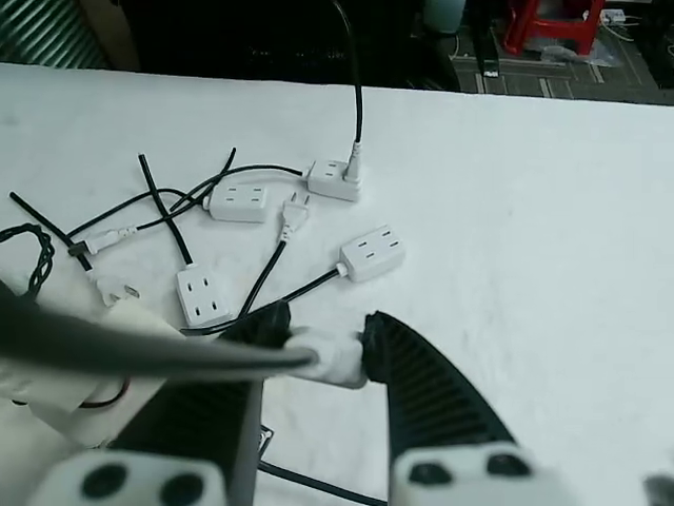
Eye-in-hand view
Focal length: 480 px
Q: Which is nearer to the camera, would you say: the surface at [193, 292] or the surface at [194, 394]?
A: The surface at [194, 394].
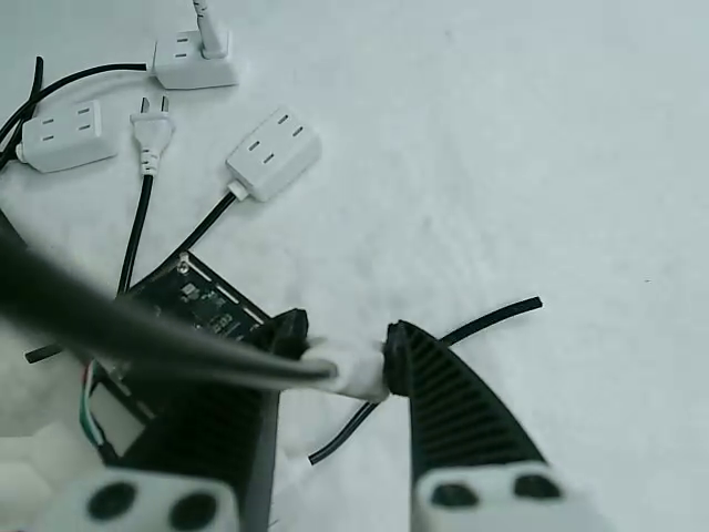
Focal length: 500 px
Q: Which is nearer to the camera, would you say: the surface at [245, 51] or the surface at [618, 324]?
A: The surface at [618, 324].
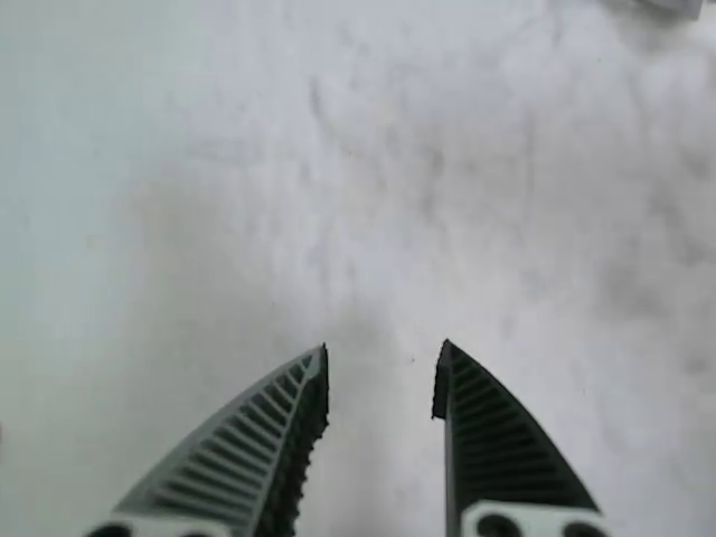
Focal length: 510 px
Q: Which is nearer to the camera, would you say: the surface at [56, 449] or the surface at [302, 461]?
A: The surface at [302, 461].
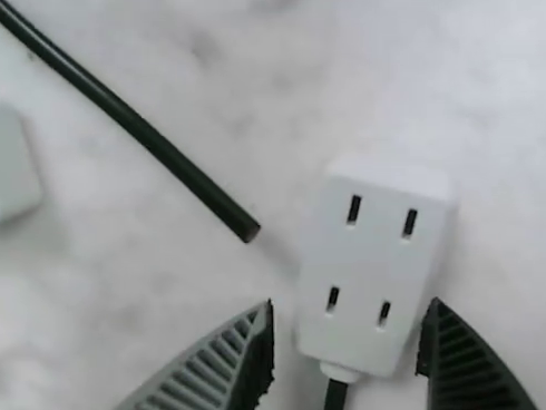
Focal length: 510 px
Q: Which is nearer to the camera, would you say: the surface at [423, 124] or the surface at [77, 279]?
A: The surface at [423, 124].
